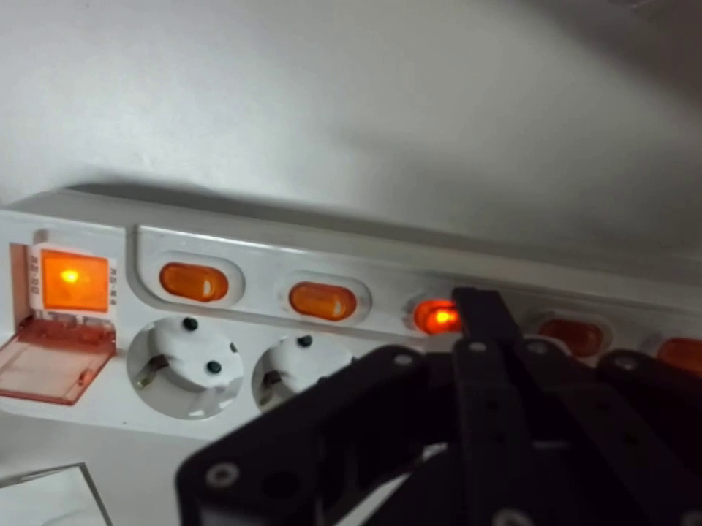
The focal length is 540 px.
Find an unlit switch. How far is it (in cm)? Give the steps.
Pixel: (575, 337)
Endpoints: (537, 331), (605, 343)
Size in pixels = √((605 - 537)² + (343 - 331)²) = 69 px
Real size ≈ 2.4 cm
Depth = focal length × real size / size in pixels = 540 × 2.4 / 69 = 18.8 cm
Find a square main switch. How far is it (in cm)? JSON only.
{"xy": [75, 280], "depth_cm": 17.6}
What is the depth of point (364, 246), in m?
0.187
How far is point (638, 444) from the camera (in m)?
0.088
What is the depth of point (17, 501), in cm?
24.4
